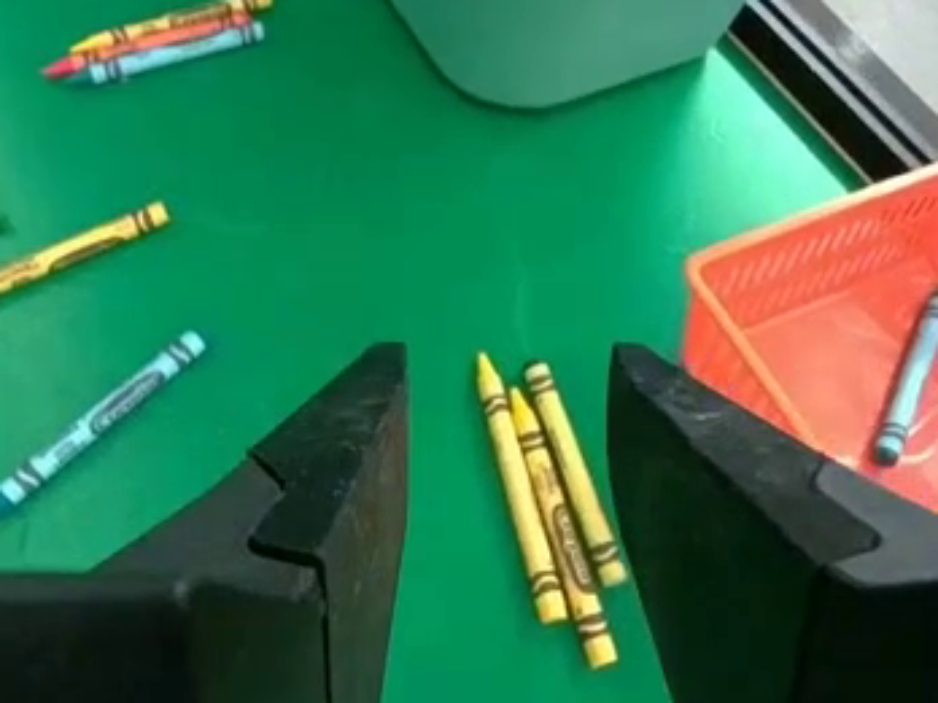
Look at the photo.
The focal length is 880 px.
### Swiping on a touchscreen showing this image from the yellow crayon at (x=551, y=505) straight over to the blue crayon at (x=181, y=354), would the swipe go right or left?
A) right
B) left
B

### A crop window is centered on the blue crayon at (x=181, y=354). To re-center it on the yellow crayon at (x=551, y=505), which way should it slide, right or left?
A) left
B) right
B

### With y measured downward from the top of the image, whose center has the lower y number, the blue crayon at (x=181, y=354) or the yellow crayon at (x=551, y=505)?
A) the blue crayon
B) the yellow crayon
A

